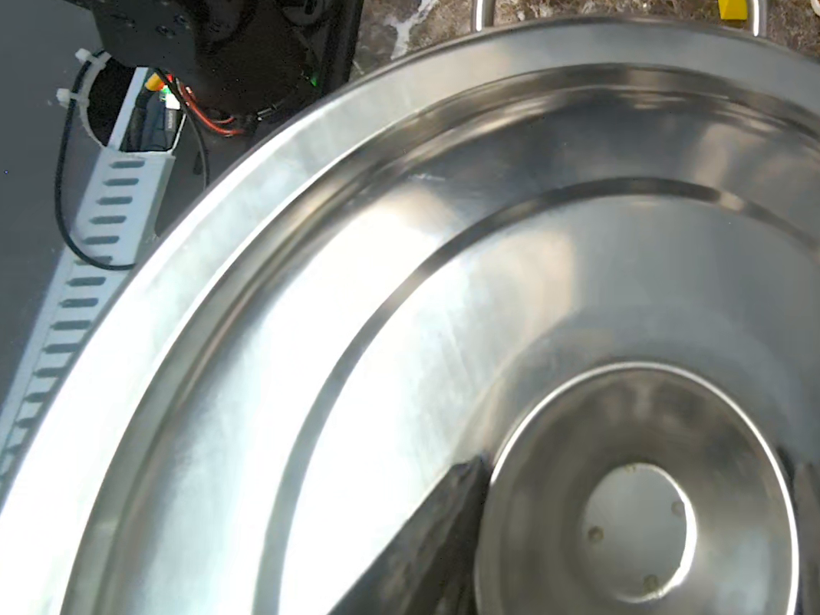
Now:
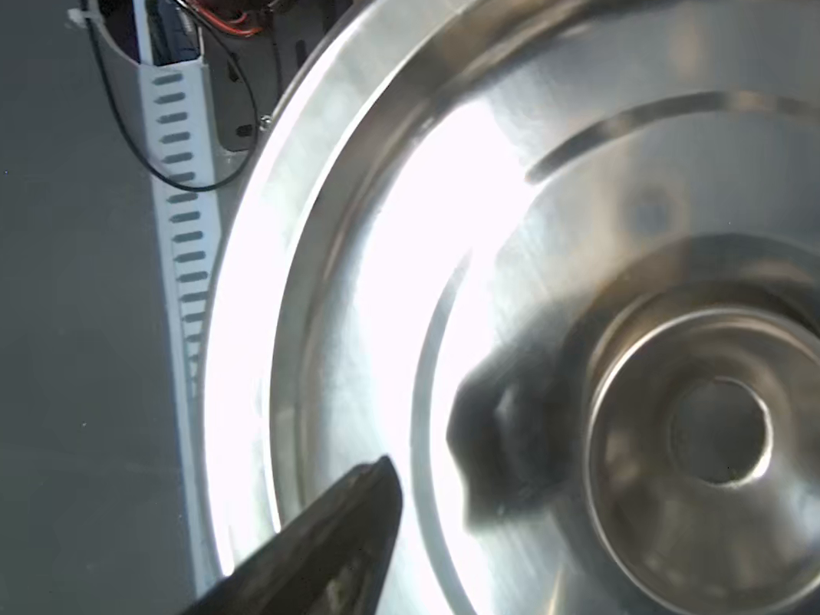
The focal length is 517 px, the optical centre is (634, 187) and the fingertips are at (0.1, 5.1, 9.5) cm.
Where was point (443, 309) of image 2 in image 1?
[342, 370]
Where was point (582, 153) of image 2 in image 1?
[520, 219]
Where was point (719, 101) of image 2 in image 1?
[657, 188]
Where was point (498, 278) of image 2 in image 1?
[411, 339]
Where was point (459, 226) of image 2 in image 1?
[378, 284]
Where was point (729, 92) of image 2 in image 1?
[667, 181]
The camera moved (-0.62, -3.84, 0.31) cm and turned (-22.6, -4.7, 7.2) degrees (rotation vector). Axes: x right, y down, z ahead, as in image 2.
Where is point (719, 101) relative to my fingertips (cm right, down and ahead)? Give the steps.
Same point in image 1: (657, 188)
Lens distortion: small
Without the rotation = (657, 188) rotated by (22.6, 4.7, -7.2) degrees = (690, -34)
Shift in y = -34 - 101 = -135 px
Pixels from centre = -34 - 187 = -221 px
Depth = (focal length × move down - pixels from centre × move ahead) / shift = (517 × (-3.84) - (-221) × 0.31) / (-135) = (-1985.28 - (-68.51)) / (-135) = -1916.77 / (-135) = 14.2 cm
Right of the camera ≈ 2.3 cm
Down from the camera ≈ -2.2 cm
From the fingertips = (right, down, depth) - fingertips = (2.3, -2.2, 14.2) - (0.1, 5.1, 9.5) = (2.2, -7.3, 4.7) cm
Would closing now pinch that exact spot? no
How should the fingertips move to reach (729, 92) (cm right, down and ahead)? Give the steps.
Same point in image 1: (667, 181)
Lens distortion: small
Without the rotation = (667, 181) rotated by (22.6, 4.7, -7.2) degrees = (700, -44)
Shift in y = -44 - 92 = -136 px
Pixels from centre = -44 - 187 = -231 px
Depth = (focal length × move down - pixels from centre × move ahead) / shift = (517 × (-3.84) - (-231) × 0.31) / (-136) = (-1985.28 - (-71.61)) / (-136) = -1913.67 / (-136) = 14.1 cm
Right of the camera ≈ 2.6 cm
Down from the camera ≈ -2.4 cm
From the fingertips = (right, down, depth) - fingertips = (2.6, -2.4, 14.1) - (0.1, 5.1, 9.5) = (2.5, -7.5, 4.6) cm
Would closing now pinch that exact spot? no
